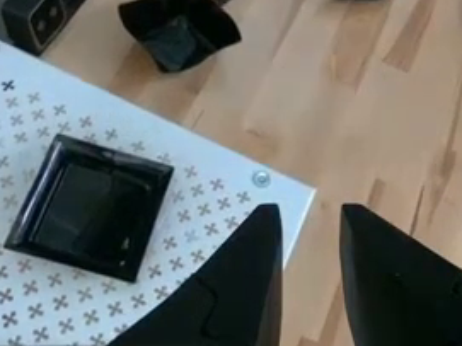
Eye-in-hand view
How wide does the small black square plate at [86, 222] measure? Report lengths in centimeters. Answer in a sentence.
That'd be about 6.0 cm.
